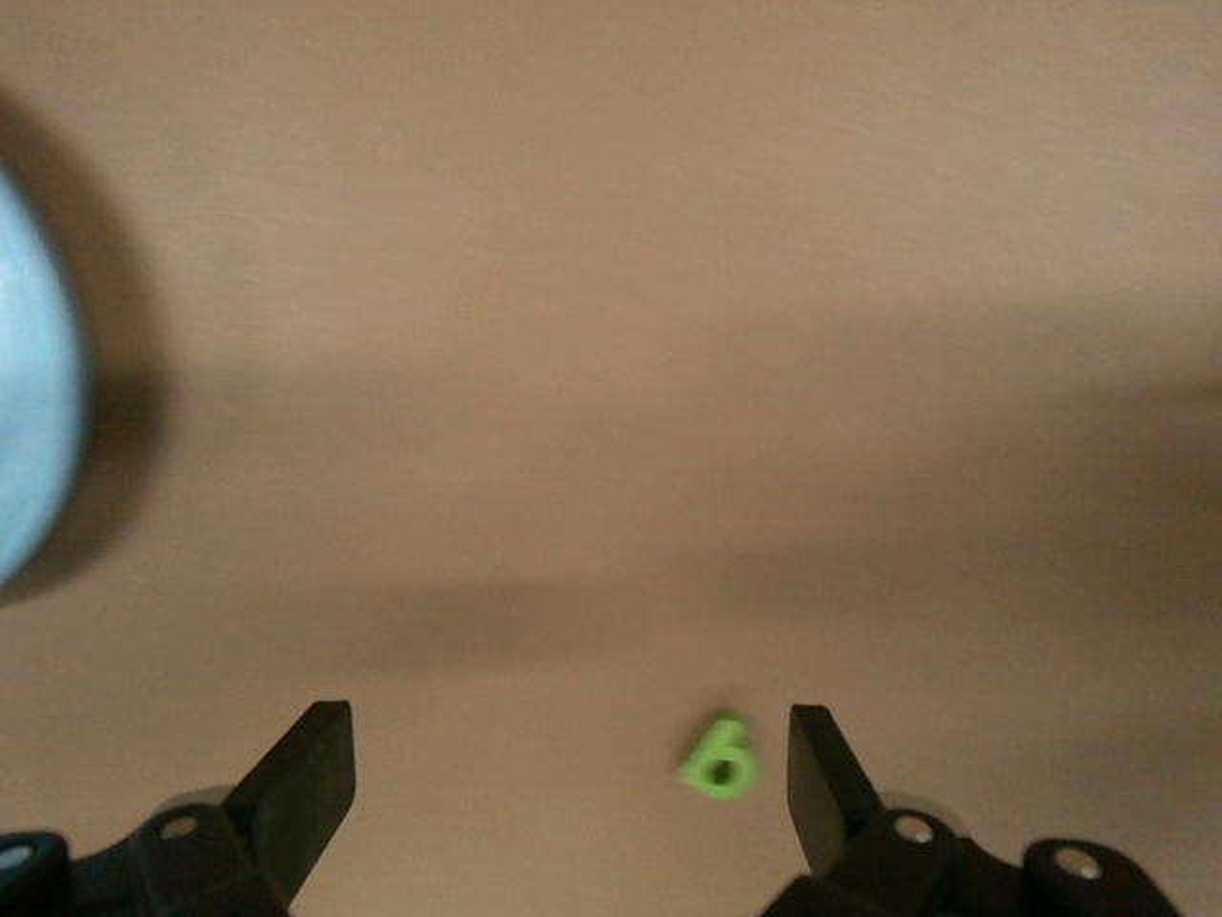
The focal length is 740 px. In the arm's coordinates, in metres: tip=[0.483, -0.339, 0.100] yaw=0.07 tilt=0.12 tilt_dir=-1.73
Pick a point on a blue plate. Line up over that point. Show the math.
Blue plate: at (41, 333)
Going straight down, the gripper lands at: (596, 577)
Offset right in the picture ≈ -0.181 m
Offset up in the picture ≈ 0.092 m
Picture right, in the arm's axes = (cos(yaw), sin(yaw)) = (cos(0.07), sin(0.07)) = (0.998, 0.070)
Picture up, in the arm's axes = (-sin(yaw), cos(yaw)) = (-0.070, 0.998)
Move = offset right × picture right + offset up × picture up = -0.181 × (0.998, 0.070) + 0.092 × (-0.070, 0.998) = (-0.187, 0.079) m
Target = tip + move = (0.483, -0.339) + (-0.187, 0.079) = (0.296, -0.260) m
Distance to move = √((-0.187)² + 0.079²) = 0.203 m
Lined up already (within 0.02 m)? 0.203 ≥ 0.02, so no
